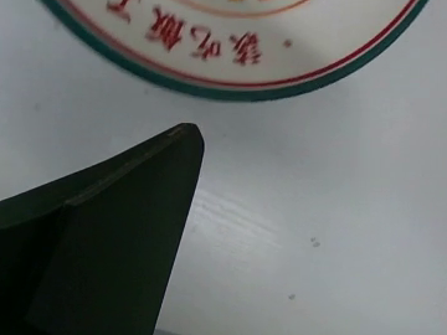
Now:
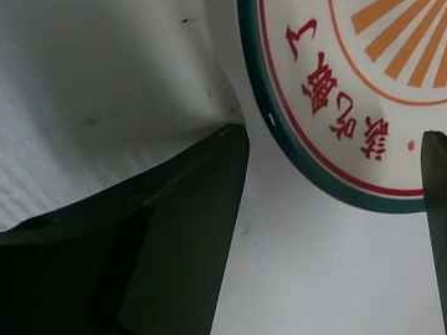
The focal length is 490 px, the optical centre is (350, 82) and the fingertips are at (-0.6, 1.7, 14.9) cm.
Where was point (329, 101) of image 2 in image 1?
[182, 37]
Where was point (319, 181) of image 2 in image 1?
[208, 95]
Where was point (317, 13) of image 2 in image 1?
out of view
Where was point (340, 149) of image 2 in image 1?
[212, 67]
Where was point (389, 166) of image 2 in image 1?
[271, 64]
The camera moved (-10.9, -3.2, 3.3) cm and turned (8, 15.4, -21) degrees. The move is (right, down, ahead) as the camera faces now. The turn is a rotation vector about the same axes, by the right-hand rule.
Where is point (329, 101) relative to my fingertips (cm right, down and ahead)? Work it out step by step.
In image 1: (182, 37)
Lens distortion: small
Corrected for the turn = (182, 37) rotated by (-8, -15.4, 21) degrees = (42, 13)
Shift in x = 42 − 329 = -287 px
Pixels from centre = 42 − 350 = -308 px
Depth = (focal length × move right − pixels from centre × move ahead) ÷ shift = (490 × (-10.9) − (-308) × 3.3) ÷ (-287) = (-5341 − (-1016.4)) ÷ (-287) = -4324.6 ÷ (-287) = 15.1 cm
Right of the camera = (x − centre x) × depth ÷ focal length = (329 − 350) × 15.1 ÷ 490 = -0.6 cm
Down from the camera = (y − centre y) × depth ÷ focal length = (101 − 82) × 15.1 ÷ 490 = 0.6 cm
Offset = (right, down, depth) − fingertips = (-0.6, 0.6, 15.1) − (-0.6, 1.7, 14.9) = (0.0, -1.1, 0.2) cm
Is that point where the fingertips would close? maybe
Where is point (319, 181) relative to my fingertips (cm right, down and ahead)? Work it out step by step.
In image 1: (208, 95)
Lens distortion: small
Corrected for the turn = (208, 95) rotated by (-8, -15.4, 21) degrees = (43, 84)
Shift in x = 43 − 319 = -276 px
Pixels from centre = 43 − 350 = -307 px
Depth = (focal length × move right − pixels from centre × move ahead) ÷ shift = (490 × (-10.9) − (-307) × 3.3) ÷ (-276) = (-5341 − (-1013.1)) ÷ (-276) = -4327.9 ÷ (-276) = 15.7 cm
Right of the camera = (x − centre x) × depth ÷ focal length = (319 − 350) × 15.7 ÷ 490 = -1.0 cm
Down from the camera = (y − centre y) × depth ÷ focal length = (181 − 82) × 15.7 ÷ 490 = 3.2 cm
Offset = (right, down, depth) − fingertips = (-1.0, 3.2, 15.7) − (-0.6, 1.7, 14.9) = (-0.4, 1.5, 0.8) cm
Is that point where the fingertips would close? maybe
